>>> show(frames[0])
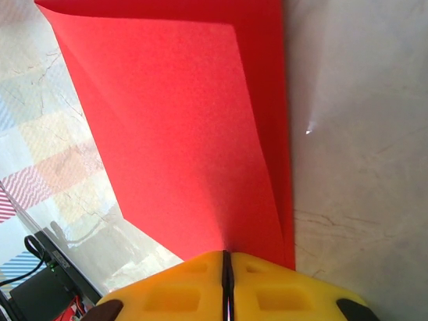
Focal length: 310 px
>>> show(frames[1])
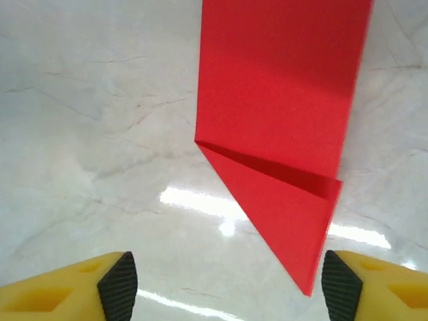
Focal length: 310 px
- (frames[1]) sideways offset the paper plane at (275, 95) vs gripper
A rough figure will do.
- 0.03 m to the right
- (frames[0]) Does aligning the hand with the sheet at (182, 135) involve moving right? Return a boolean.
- False
